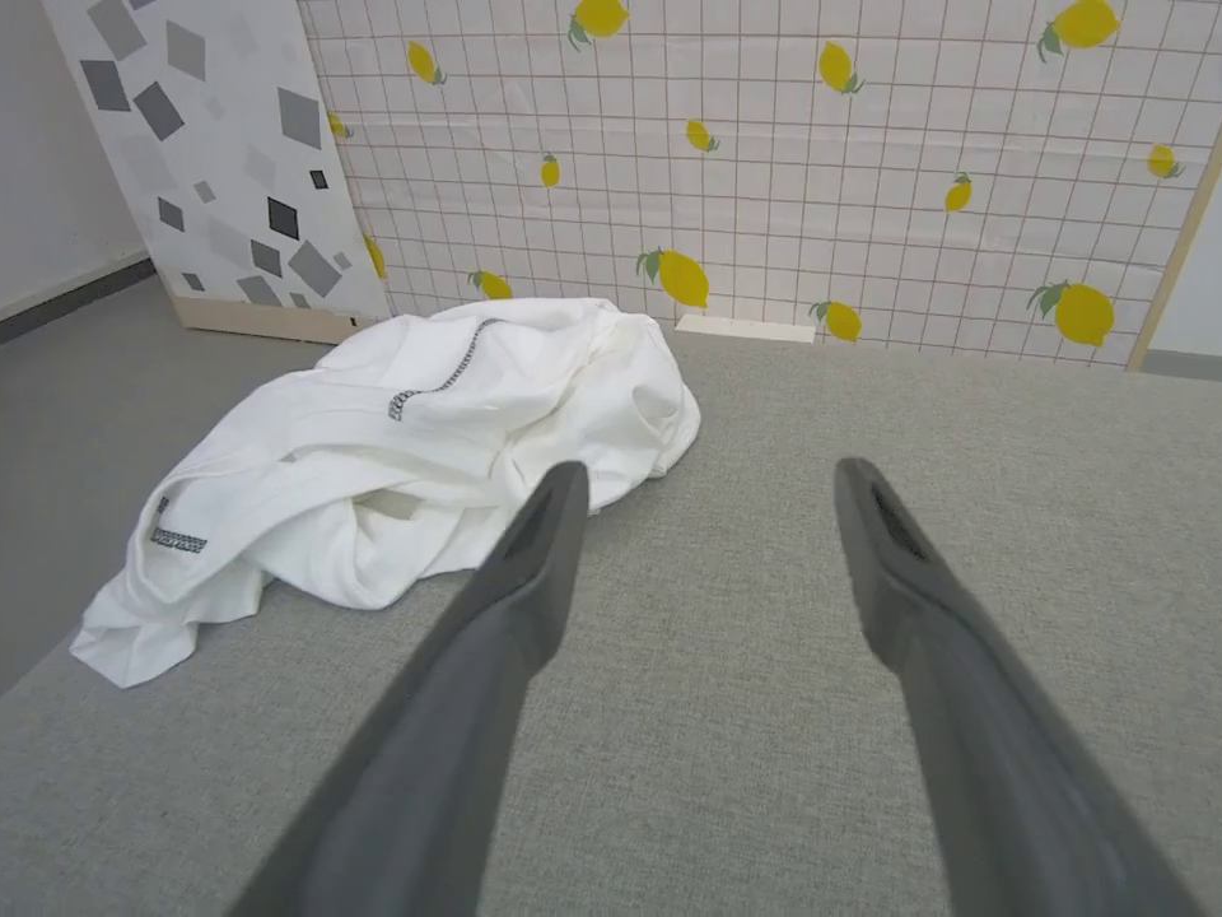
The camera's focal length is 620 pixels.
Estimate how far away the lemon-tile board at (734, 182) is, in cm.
90.0
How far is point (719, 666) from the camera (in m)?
0.239
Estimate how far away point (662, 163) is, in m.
0.894
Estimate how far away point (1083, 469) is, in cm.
33.0
